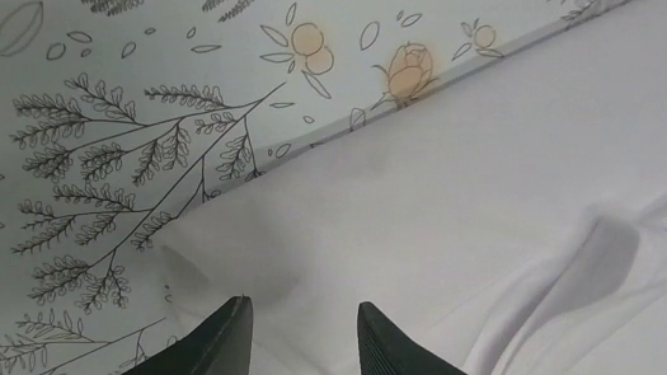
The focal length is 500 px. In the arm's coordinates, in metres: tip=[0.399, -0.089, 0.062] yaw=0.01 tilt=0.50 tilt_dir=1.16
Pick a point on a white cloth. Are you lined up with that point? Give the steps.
White cloth: pixel (465, 200)
Where the gripper would land: (278, 252)
Gap right in the picture: about 0.077 m
Gap up in the picture: about 0.013 m
Picture right, in the arm's axes = (cos(yaw), sin(yaw)) = (cos(0.01), sin(0.01)) = (1.000, 0.010)
Picture up, in the arm's axes = (-sin(yaw), cos(yaw)) = (-0.010, 1.000)
Move = gap right * picture right + gap up * picture up = 0.077 * (1.000, 0.010) + 0.013 * (-0.010, 1.000) = (0.077, 0.014) m
New position = tip + move = (0.399, -0.089) + (0.077, 0.014) = (0.476, -0.075) m
Distance to move = sqrt(0.077^2 + 0.014^2) = 0.078 m
Lined up (within 0.02 m)? 0.078 >= 0.02, so no
